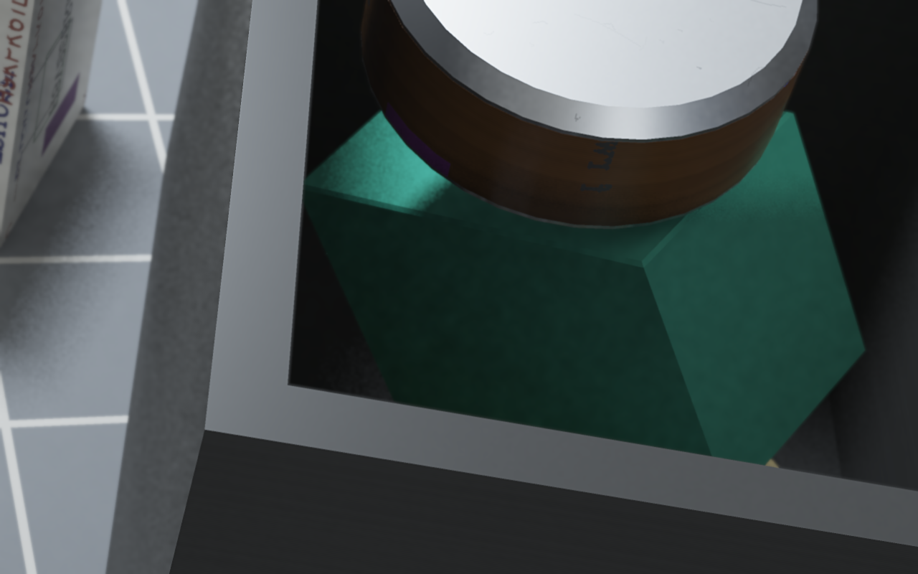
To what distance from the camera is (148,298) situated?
23.24 inches

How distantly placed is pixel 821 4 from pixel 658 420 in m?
0.17

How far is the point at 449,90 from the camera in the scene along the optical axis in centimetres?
42.3

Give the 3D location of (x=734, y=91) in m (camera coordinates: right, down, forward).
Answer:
(0.050, -0.036, 0.424)

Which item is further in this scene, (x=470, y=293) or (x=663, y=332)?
(x=470, y=293)

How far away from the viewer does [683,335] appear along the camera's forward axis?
0.46 meters

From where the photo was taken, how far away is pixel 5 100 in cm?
57.8

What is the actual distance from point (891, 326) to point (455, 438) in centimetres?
32.8

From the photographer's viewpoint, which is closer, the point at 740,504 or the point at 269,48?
the point at 740,504

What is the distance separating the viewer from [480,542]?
12.00 inches

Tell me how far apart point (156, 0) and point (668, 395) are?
0.29 meters

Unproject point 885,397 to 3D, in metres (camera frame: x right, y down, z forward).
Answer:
(0.110, 0.028, 0.602)

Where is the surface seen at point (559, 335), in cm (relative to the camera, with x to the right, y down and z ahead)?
(2.1, 1.0, 47.9)

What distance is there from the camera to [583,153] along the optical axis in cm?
42.1

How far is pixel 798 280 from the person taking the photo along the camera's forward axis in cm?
48.0

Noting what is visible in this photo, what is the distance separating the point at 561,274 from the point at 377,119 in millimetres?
78

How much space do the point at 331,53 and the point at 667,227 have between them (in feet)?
0.62

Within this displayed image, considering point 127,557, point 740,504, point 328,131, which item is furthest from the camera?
point 328,131

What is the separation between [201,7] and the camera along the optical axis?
0.57 m

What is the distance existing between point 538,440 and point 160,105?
387 millimetres

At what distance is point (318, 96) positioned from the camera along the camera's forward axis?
62.6 centimetres

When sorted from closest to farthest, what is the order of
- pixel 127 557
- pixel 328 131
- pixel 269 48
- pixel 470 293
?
1. pixel 269 48
2. pixel 127 557
3. pixel 470 293
4. pixel 328 131
